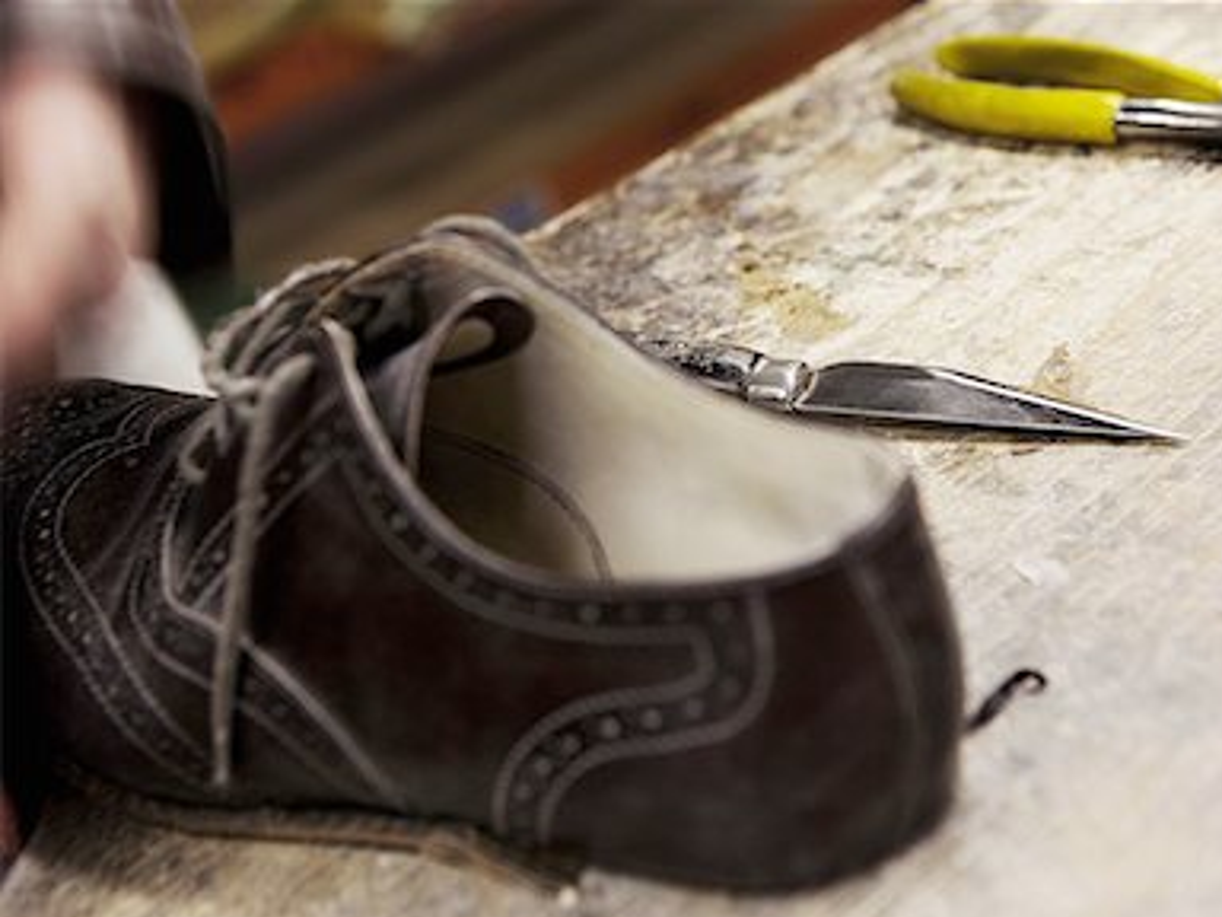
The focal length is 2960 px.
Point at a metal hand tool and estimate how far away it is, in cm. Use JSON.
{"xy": [886, 396], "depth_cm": 72.6}
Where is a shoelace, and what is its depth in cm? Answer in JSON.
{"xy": [256, 415], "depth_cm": 61.6}
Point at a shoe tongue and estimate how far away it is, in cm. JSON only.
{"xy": [440, 355], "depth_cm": 65.7}
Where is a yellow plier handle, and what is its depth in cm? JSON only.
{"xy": [1042, 87], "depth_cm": 88.4}
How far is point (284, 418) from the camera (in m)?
0.62
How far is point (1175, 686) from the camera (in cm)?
62.6
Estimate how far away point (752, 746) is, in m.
0.58
